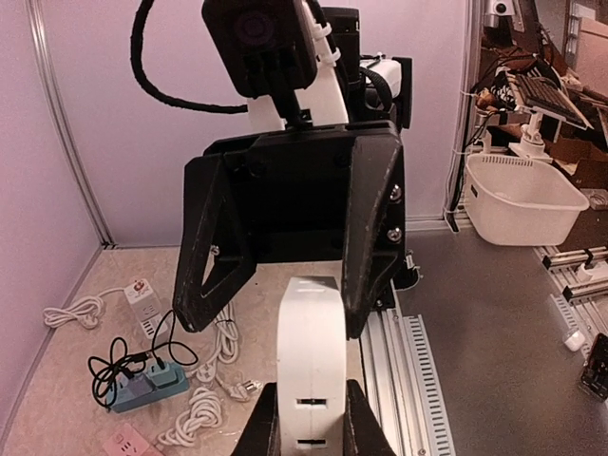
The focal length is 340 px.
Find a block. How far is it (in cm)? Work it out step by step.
Location: (309, 352)
Endpoints: (276, 366), (346, 366)
Apparent size = 346 − 276 = 70 px
Physical size ≈ 1.7 cm
Depth = focal length × physical size / apparent size = 340 × 1.7 / 70 = 8.3 cm
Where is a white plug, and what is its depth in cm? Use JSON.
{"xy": [244, 388], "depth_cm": 51.6}
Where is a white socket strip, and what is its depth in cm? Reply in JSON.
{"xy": [141, 297], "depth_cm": 59.5}
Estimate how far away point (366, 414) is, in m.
0.072
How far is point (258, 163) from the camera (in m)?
0.151
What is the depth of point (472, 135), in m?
0.732
